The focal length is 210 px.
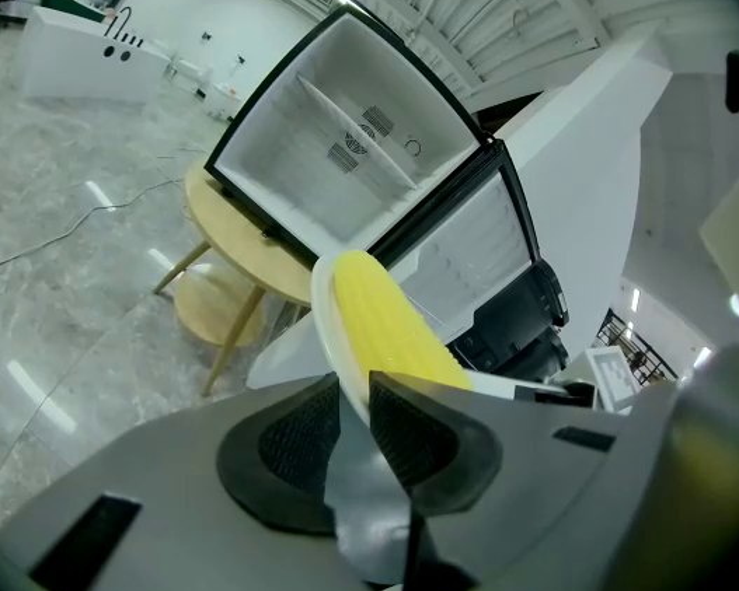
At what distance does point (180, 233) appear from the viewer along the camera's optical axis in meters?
0.956

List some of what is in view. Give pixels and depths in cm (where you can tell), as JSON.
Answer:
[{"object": "plate", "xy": [327, 314]}, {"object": "corn", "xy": [391, 325], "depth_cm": 12.6}]

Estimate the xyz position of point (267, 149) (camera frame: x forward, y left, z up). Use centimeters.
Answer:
(45.2, 27.3, 39.5)

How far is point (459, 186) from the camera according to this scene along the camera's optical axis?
35.8cm

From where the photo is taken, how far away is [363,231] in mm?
563

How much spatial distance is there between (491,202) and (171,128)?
291.8cm

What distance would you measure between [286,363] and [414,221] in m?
0.695

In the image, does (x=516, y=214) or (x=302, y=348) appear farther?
(x=302, y=348)

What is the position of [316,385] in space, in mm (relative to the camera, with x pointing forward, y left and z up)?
(89, 23, -41)

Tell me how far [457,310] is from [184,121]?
3.347 m

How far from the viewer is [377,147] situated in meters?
0.379

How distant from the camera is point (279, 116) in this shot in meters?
0.369

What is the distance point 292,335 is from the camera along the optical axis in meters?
0.866

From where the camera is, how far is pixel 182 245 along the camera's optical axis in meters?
0.943

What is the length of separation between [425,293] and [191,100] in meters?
4.393

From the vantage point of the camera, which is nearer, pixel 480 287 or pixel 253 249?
pixel 253 249

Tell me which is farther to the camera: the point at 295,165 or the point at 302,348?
the point at 302,348

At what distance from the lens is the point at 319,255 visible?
462 mm
